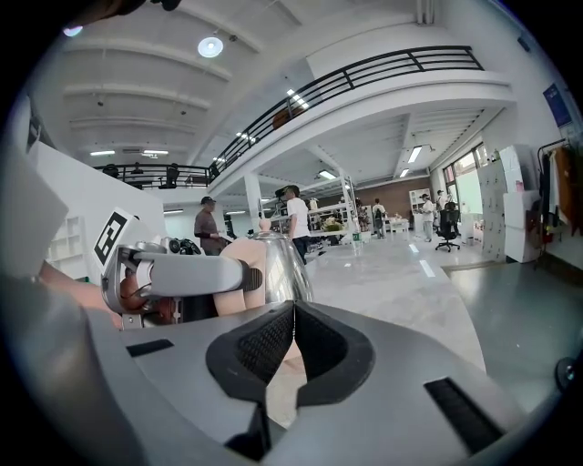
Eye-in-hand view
Camera distance of the polished steel kettle at pixel (x=280, y=258)?
1: 0.2 metres
2: 0.4 metres
1
how about the surface at (x=250, y=132), is it farther than 6.7 metres from the camera
1: Yes
2: No
2
The surface at (x=306, y=129) is how far from the camera?
1: 3.9 metres
2: 1.0 metres
3: 2.0 metres
3
Looking at this photo, what's the depth of the surface at (x=314, y=270)?
1: 0.2 metres
2: 0.8 metres
3: 0.1 metres
4: 0.4 metres
2
Less than 0.7 metres from the camera: is that where the surface at (x=346, y=290) is?
1: No
2: Yes
2
